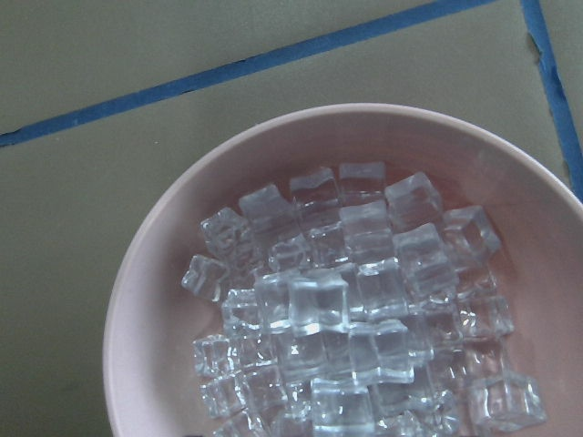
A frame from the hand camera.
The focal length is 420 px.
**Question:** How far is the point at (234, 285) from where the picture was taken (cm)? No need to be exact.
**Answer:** 22cm.

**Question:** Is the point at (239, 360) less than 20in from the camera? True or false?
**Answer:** True.

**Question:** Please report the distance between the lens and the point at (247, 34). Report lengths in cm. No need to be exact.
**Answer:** 27cm.

